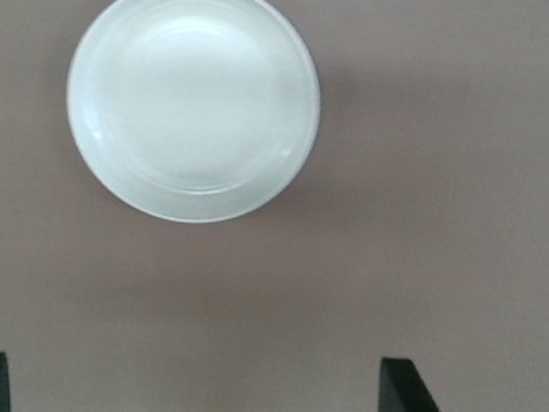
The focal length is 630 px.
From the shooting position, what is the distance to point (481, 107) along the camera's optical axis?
20.33 inches

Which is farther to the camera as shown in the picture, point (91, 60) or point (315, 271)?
point (315, 271)

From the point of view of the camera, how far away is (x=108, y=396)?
617mm

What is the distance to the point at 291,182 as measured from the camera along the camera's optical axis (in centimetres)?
53.8

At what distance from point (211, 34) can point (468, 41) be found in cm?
20.4

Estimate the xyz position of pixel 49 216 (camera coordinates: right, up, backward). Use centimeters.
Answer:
(-19.9, -0.9, -54.9)

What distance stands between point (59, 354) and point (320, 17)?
1.290 feet

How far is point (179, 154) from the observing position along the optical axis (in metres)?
0.522

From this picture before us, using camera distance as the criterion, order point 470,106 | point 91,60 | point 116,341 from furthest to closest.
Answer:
point 116,341 > point 470,106 > point 91,60

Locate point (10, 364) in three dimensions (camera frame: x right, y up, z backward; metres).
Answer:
(-0.253, -0.151, -0.604)

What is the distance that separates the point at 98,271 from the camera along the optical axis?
0.569m

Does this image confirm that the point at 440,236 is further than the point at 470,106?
Yes

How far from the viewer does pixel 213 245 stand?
1.836 ft

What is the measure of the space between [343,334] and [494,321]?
0.136m

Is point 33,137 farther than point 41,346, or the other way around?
point 41,346

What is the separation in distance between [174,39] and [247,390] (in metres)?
0.335

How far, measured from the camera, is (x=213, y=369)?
1.987 ft

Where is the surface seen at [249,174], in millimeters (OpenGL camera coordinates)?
(-21, 27, -523)

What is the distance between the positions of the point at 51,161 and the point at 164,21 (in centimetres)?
15.8

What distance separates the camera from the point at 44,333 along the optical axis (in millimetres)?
592

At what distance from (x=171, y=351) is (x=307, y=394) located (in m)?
0.135

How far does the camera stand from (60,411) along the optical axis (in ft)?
2.045

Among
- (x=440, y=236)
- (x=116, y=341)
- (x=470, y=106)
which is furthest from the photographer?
(x=116, y=341)
